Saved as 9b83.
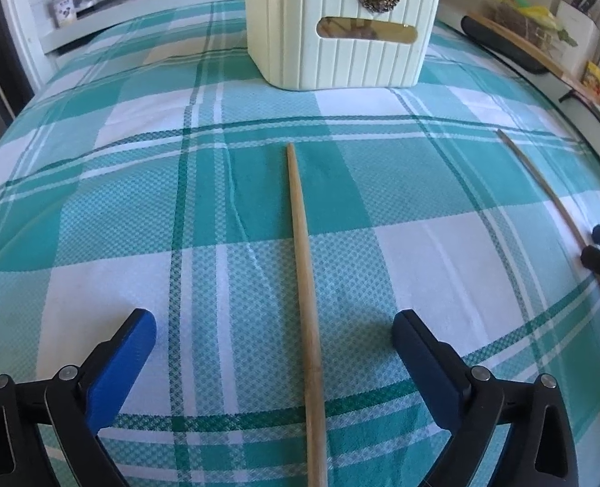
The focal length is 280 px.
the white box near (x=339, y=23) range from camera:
6.3 in
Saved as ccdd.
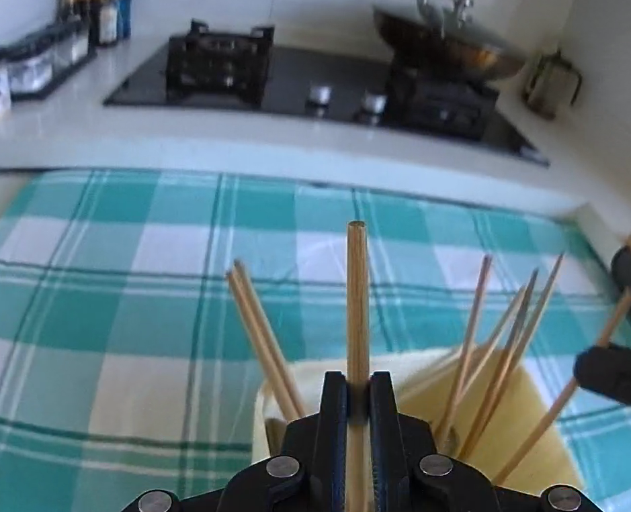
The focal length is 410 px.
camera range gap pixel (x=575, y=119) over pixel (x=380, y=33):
6.8 in
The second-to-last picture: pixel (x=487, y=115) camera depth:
9.0 in
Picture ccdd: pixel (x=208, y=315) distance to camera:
14.3 in
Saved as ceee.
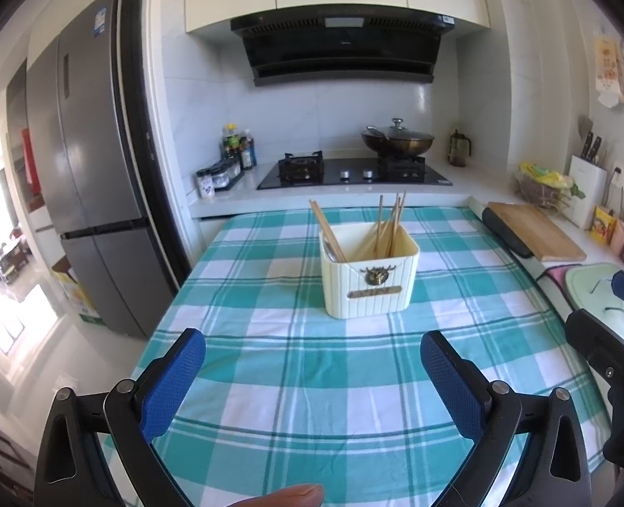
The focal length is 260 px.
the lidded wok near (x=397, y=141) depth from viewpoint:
33.8 in
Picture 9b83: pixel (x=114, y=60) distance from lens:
10.2 in
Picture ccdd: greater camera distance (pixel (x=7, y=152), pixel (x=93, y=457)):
Pixel (x=7, y=152)
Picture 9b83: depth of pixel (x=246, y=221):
5.3 in
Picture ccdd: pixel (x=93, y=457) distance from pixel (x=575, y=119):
44.5 in
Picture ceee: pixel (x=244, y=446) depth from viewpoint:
10.2 in
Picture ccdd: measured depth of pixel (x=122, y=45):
30.8 in
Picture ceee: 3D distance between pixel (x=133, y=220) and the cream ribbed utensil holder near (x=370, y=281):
36.9 in
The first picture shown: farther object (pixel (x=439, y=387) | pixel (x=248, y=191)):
Pixel (x=248, y=191)
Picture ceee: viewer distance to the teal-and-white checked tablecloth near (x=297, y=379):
13.8 in
